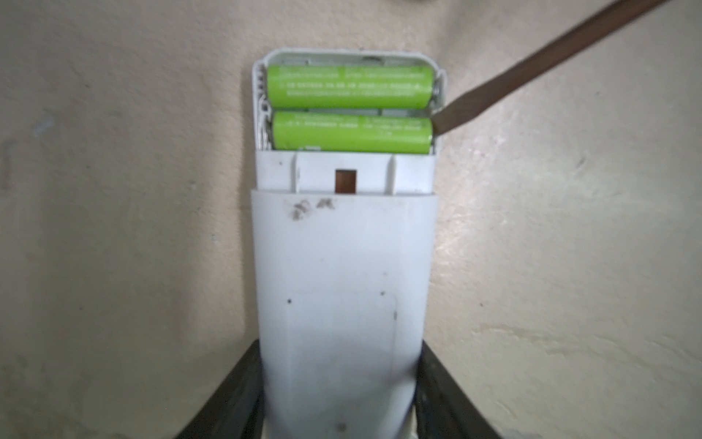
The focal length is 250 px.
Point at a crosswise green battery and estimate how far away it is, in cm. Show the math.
Pixel: (301, 86)
Endpoints: (267, 86), (433, 87)
Span in the image = √((433 − 267)² + (87 − 86)²) = 166 px
Real span ≈ 4.4 cm
Distance = focal length × real span ÷ span in the image = 250 × 4.4 ÷ 166 = 6.6 cm
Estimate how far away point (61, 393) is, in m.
0.10
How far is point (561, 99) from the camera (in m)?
0.08
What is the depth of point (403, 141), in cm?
6.5
